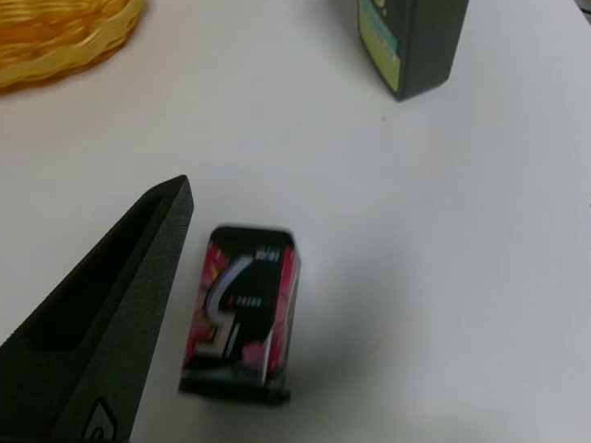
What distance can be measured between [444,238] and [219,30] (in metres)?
0.195

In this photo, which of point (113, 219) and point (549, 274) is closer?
point (549, 274)

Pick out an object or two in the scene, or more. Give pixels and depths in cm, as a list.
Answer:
- bottle (413,10): 23.1 cm
- box (241,313): 22.9 cm

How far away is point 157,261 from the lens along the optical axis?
101mm

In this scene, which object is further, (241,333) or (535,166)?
(535,166)

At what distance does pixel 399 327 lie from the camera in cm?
26.5

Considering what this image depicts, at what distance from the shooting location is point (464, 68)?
31.4 centimetres

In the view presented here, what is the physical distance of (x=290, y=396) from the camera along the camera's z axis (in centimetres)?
25.9

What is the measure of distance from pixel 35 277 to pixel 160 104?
12.1cm

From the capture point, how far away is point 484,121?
301 mm

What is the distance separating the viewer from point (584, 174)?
11.14 inches

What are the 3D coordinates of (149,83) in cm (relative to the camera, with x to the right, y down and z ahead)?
(-8.9, -8.5, 33.3)

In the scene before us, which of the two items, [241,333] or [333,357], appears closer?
[241,333]

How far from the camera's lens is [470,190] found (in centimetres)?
28.7

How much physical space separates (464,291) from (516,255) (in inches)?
1.38

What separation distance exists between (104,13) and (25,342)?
0.289 metres

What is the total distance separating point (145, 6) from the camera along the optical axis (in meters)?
0.352

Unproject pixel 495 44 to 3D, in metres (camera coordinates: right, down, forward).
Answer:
(0.126, -0.112, 0.318)
